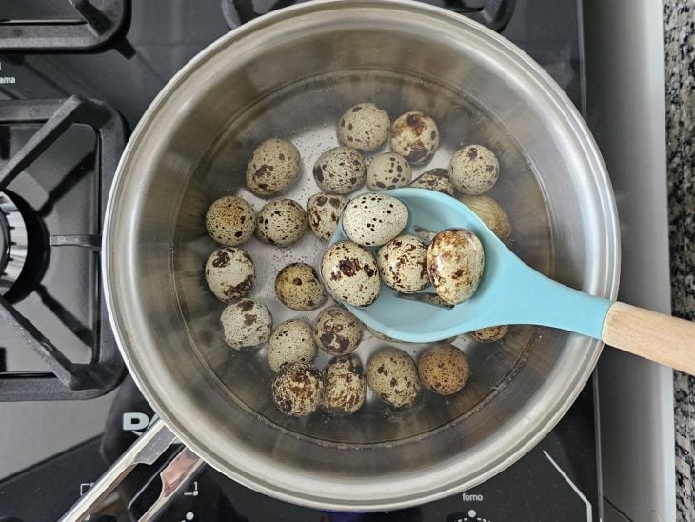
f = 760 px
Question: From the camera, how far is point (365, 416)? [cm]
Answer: Around 36 centimeters.

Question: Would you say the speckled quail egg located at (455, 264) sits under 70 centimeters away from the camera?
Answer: yes

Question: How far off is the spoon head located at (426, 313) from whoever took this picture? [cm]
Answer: The depth is 35 centimeters.

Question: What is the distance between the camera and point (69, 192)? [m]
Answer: 0.34 meters or so.

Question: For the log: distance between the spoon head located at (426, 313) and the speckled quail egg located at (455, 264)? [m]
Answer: Around 0.05 meters.

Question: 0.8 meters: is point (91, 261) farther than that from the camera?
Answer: no

